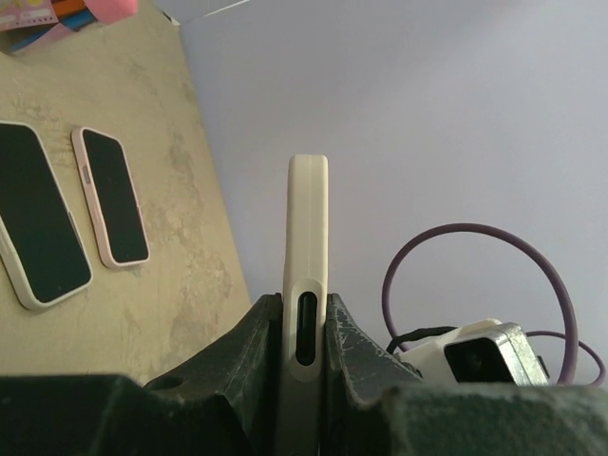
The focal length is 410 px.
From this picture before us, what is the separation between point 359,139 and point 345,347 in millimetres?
754

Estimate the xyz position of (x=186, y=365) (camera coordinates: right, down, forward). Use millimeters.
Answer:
(-23, 28, 83)

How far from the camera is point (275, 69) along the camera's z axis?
33.07 inches

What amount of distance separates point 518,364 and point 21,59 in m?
0.474

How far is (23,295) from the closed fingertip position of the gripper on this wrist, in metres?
0.269

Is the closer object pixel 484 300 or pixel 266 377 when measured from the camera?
pixel 266 377

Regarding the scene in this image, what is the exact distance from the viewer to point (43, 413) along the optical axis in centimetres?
3.2

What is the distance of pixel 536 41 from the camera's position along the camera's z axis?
2.452 feet

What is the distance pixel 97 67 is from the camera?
510 mm

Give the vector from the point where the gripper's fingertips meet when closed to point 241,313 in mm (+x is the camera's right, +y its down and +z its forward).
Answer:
(-113, 129, 603)

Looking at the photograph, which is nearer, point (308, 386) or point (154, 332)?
point (308, 386)

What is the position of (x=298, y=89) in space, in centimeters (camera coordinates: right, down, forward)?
(-1.0, -28.0, 83.2)

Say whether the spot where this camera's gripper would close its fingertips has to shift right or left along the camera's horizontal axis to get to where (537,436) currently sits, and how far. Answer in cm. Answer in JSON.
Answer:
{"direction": "right", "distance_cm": 1.8}

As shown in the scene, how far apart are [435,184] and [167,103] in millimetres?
506

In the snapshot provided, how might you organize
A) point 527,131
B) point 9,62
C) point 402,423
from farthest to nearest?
point 527,131
point 9,62
point 402,423

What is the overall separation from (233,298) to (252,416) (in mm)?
670

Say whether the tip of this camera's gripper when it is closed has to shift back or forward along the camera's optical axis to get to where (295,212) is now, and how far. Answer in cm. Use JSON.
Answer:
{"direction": "back", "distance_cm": 2.9}

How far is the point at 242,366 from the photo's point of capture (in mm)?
82

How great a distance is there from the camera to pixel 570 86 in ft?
2.418

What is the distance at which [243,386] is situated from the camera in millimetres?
74

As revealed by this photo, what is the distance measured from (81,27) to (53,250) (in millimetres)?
195

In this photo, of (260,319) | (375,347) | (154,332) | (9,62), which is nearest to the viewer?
(375,347)

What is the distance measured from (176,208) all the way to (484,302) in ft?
1.919

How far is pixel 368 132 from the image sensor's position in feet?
2.646

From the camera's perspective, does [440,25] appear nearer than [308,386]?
No

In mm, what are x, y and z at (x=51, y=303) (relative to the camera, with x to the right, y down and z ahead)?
(-200, 60, 332)

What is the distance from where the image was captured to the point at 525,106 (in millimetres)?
752
